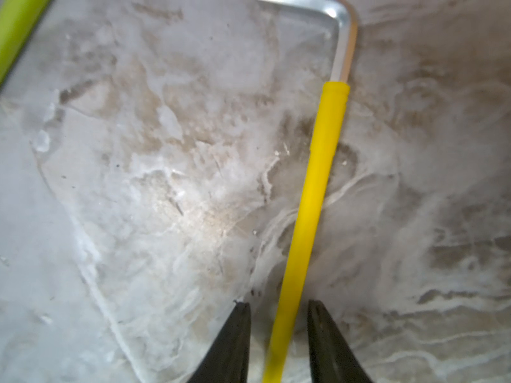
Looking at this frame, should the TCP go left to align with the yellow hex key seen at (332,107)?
No

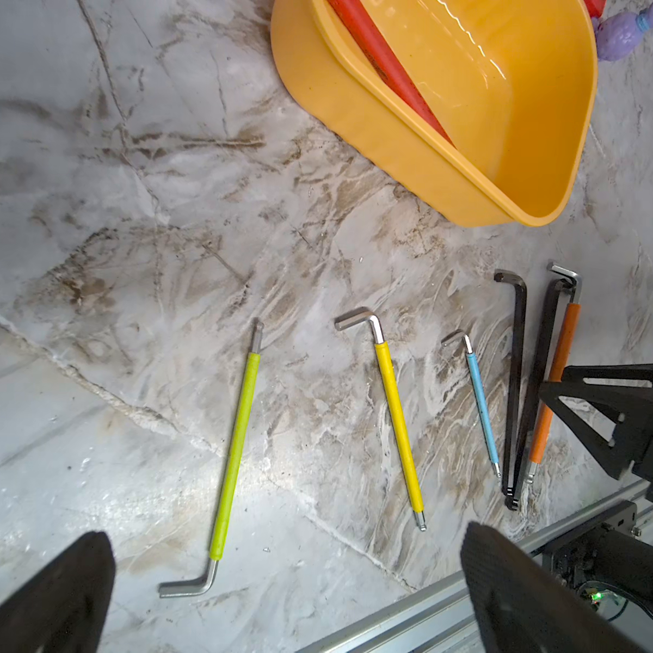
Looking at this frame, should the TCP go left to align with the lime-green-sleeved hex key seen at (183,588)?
Yes

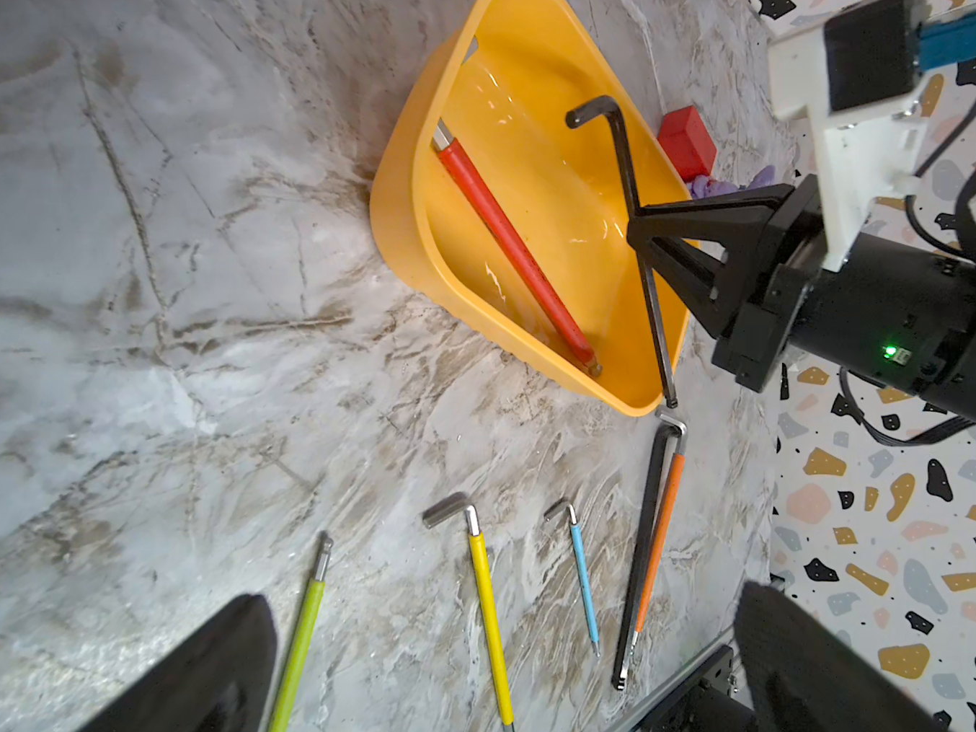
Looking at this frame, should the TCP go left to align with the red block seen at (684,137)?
No

